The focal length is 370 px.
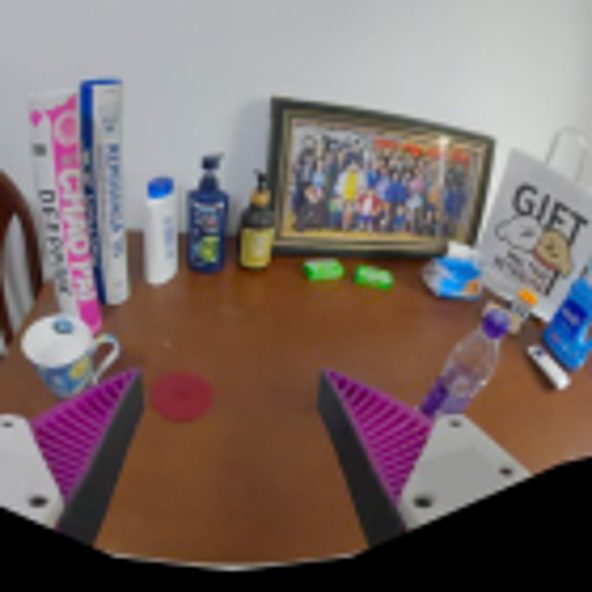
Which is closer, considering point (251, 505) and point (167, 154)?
point (251, 505)

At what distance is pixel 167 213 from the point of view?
0.616m

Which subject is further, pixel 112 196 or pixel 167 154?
pixel 167 154

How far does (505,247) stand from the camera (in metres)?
0.818

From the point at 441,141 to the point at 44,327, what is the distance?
90.4 cm

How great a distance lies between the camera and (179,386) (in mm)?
512

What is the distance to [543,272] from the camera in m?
0.760

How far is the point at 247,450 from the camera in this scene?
457mm

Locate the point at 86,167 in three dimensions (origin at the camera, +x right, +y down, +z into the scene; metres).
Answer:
(-0.303, -0.182, 0.452)

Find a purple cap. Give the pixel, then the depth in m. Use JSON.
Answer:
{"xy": [496, 323], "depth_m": 0.372}

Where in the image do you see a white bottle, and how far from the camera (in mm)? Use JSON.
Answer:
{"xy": [162, 230], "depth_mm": 627}

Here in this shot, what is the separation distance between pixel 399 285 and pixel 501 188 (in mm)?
354

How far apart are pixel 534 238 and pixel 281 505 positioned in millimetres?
786

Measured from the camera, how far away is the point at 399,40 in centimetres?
68.3

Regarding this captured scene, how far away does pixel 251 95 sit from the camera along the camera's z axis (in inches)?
27.50

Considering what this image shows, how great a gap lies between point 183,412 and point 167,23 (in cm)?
71.8

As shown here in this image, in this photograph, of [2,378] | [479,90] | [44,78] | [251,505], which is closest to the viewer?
[251,505]

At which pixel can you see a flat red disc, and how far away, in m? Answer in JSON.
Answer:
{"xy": [179, 395], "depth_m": 0.500}

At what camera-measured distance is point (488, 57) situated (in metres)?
0.740

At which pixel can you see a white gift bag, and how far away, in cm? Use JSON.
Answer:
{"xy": [547, 226], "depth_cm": 71.8}

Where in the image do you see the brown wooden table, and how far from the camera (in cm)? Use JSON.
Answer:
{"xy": [234, 399], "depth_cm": 51.8}

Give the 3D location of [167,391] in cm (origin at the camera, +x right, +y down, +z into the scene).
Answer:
(-17.9, 14.3, 50.0)

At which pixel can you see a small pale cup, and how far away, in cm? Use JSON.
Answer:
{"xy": [65, 344], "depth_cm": 43.3}
